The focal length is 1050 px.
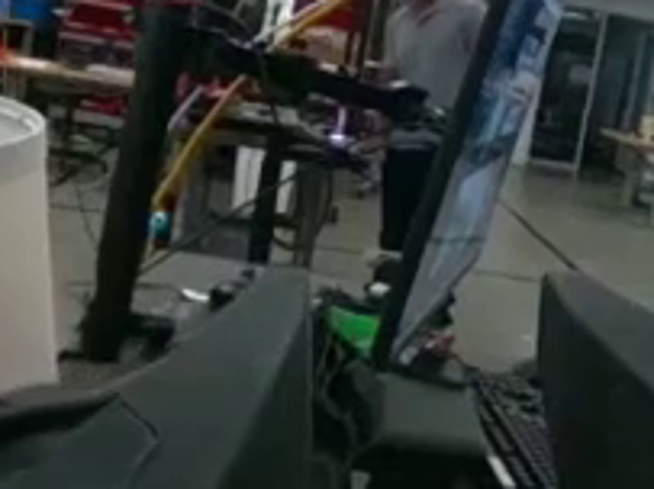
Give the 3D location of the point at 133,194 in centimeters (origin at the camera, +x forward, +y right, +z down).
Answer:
(108.3, -20.0, -5.4)

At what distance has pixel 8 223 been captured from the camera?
0.449 meters

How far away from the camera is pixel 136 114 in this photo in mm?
1044

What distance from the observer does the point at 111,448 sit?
68 millimetres

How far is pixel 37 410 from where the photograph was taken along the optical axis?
0.314m

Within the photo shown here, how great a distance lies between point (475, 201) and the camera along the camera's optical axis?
1103mm

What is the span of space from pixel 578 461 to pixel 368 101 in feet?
3.677

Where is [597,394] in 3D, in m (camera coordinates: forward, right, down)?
(0.087, 0.022, 0.012)

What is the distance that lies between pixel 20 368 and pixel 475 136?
0.595 m

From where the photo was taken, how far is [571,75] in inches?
208.57

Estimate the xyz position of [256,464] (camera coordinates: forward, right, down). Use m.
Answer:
(0.070, -0.005, 0.014)

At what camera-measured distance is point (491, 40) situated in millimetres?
898

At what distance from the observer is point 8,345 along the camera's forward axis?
459 mm

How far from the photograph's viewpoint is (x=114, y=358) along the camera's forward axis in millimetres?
1133
